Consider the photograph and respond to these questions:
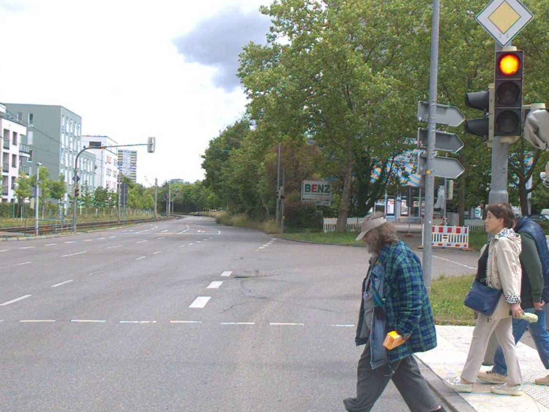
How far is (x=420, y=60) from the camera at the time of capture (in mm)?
42982

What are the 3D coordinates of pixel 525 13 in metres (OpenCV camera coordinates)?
(2.51, -1.84, 7.79)

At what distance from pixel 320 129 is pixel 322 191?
377 inches

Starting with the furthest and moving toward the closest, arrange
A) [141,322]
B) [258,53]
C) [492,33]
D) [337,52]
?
[258,53]
[337,52]
[141,322]
[492,33]

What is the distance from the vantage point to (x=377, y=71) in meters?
45.5

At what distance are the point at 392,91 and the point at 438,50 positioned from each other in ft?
109

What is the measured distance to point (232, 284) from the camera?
16.5 metres

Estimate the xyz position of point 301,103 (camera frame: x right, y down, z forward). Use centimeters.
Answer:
(153, -542, 4345)

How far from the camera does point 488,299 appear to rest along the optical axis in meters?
6.53

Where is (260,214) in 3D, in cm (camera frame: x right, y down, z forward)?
(-127, 69, 7017)

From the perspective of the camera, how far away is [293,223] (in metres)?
53.4

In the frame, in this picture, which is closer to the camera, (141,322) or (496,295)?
(496,295)

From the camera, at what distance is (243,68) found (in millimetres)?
44388

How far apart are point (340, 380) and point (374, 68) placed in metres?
41.4

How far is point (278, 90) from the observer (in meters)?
41.7

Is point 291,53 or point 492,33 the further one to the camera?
point 291,53

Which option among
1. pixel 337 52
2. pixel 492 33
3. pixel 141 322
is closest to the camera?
pixel 492 33

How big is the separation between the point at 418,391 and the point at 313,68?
122ft

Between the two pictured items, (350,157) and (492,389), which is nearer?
(492,389)

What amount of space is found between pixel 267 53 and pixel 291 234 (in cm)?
1032

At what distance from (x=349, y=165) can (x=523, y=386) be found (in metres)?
40.4

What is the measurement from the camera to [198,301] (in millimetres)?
13272

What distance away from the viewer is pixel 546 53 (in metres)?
40.0
